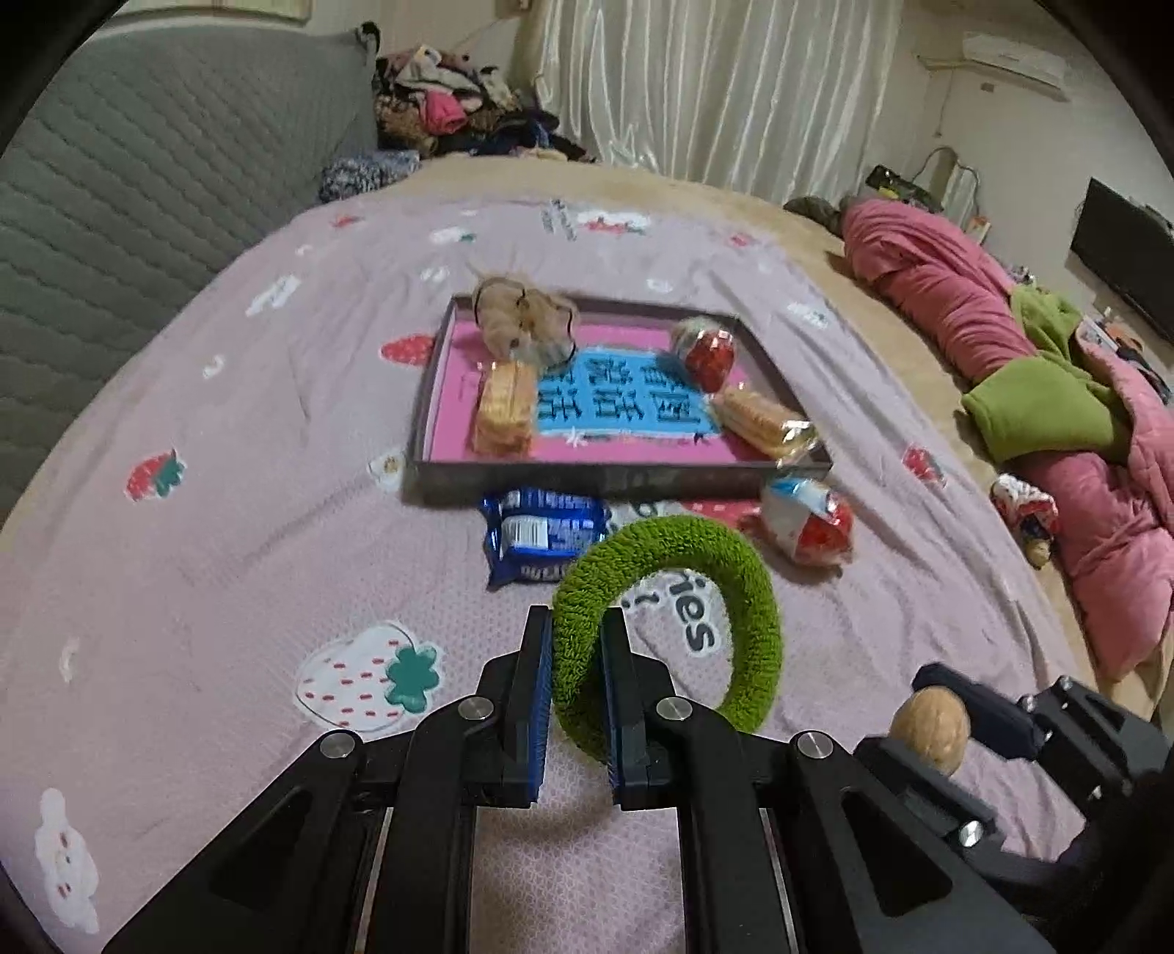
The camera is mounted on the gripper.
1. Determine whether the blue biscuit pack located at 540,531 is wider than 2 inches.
Yes
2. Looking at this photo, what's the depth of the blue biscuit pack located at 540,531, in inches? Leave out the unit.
9.9
